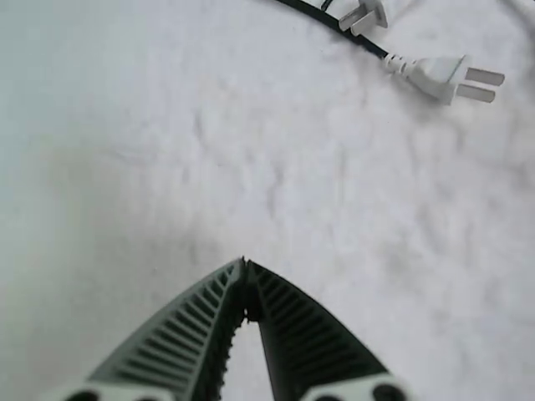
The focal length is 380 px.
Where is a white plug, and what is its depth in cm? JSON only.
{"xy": [440, 77], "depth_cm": 15.6}
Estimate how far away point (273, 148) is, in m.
0.171
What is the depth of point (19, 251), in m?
0.181
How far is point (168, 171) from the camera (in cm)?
17.6
